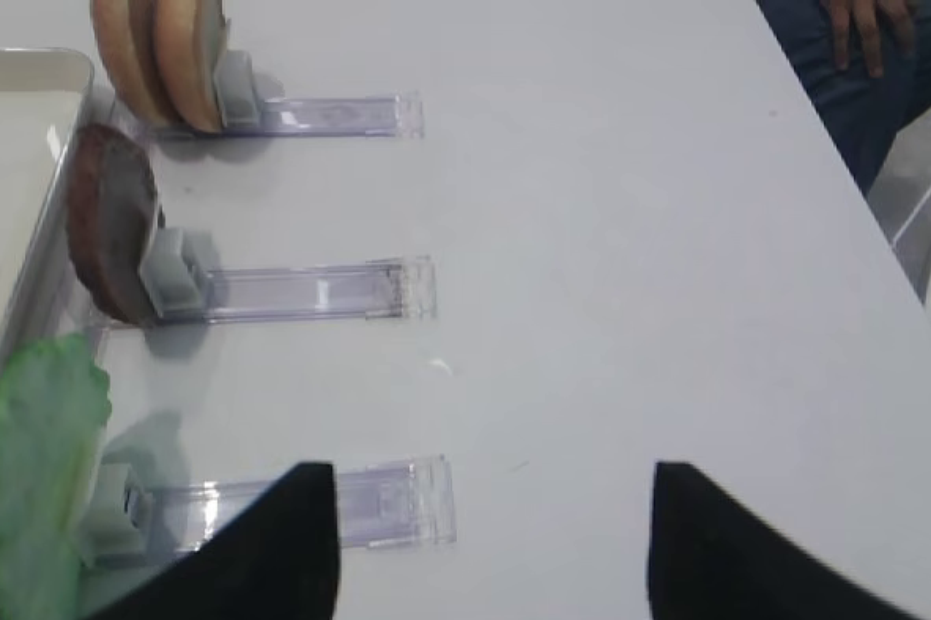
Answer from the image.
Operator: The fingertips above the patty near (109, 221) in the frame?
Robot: no
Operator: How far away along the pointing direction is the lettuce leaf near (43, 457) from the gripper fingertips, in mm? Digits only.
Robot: 130
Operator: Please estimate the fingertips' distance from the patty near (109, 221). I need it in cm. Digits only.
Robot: 27.6
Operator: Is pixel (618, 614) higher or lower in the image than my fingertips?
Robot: lower
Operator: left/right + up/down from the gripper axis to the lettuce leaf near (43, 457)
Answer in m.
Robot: 0.153 to the left; 0.062 down
